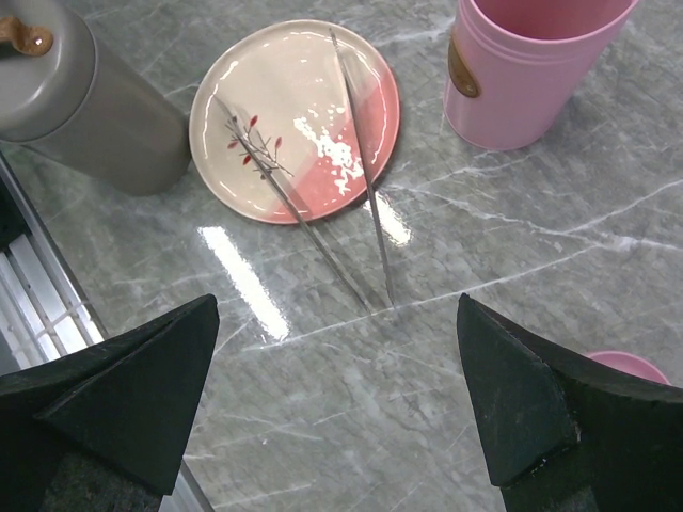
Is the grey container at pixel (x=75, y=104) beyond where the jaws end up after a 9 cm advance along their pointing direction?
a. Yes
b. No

a.

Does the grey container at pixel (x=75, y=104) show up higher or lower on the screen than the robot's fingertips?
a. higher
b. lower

a.

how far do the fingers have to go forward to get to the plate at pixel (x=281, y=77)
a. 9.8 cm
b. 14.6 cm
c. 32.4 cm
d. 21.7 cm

c.

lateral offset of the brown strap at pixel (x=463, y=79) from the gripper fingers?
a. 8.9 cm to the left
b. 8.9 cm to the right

b.

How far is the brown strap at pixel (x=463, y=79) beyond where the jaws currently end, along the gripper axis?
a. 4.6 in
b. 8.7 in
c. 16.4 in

b.

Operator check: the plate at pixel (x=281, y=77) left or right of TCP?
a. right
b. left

b.

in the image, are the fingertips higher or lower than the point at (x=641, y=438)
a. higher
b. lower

a.

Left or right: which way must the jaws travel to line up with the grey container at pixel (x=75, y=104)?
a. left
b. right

a.

